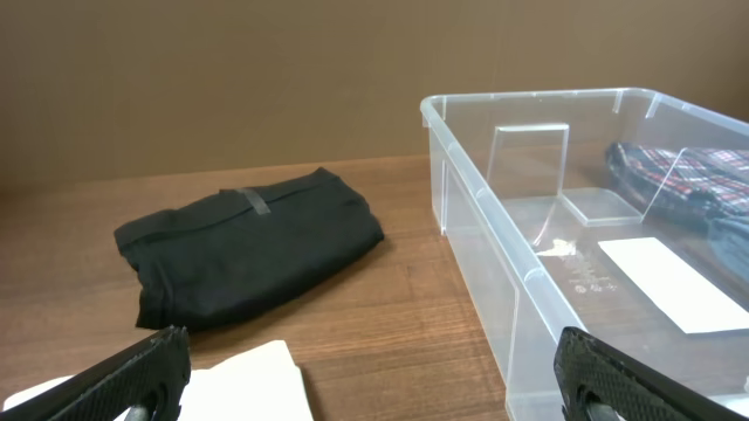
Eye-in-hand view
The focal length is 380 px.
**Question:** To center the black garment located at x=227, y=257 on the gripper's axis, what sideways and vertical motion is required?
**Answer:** 0.135 m left, 0.117 m down

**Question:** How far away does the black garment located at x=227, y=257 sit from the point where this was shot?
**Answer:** about 0.345 m

